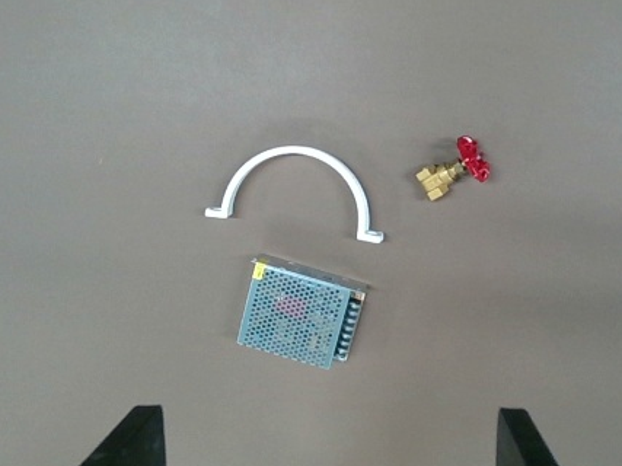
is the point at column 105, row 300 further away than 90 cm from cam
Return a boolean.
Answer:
false
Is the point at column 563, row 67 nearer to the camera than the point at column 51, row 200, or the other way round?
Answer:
the point at column 563, row 67
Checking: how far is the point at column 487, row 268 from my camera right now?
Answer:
62.2 cm
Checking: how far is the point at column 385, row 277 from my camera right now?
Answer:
64.4 cm
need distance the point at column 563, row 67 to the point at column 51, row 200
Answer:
59.9 cm
